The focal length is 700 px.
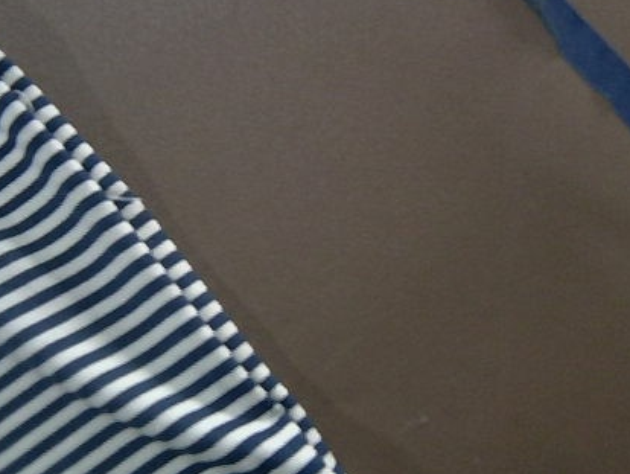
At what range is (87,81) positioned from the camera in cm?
17.9

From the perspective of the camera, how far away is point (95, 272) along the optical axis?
17.0 centimetres

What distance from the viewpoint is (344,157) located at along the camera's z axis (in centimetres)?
17.5

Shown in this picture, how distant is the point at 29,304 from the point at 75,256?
0.61 inches

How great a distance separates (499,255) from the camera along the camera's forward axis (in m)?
0.173

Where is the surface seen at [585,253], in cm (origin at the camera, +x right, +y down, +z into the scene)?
(6.4, 0.4, 17.2)

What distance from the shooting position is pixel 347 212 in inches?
6.88

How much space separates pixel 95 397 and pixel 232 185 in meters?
0.060

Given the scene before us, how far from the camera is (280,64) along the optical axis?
0.581 feet

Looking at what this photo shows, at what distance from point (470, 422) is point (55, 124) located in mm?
125

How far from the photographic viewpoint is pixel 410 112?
0.575ft

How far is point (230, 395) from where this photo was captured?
0.165m

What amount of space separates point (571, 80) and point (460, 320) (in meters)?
0.065

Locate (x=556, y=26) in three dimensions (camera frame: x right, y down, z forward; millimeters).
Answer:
(59, -52, 175)

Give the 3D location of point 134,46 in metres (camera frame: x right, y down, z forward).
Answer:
(-0.047, -0.050, 0.179)

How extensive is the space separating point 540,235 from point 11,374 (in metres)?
0.131

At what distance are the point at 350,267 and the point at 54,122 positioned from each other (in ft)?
0.271

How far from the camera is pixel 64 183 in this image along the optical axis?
17.1 centimetres
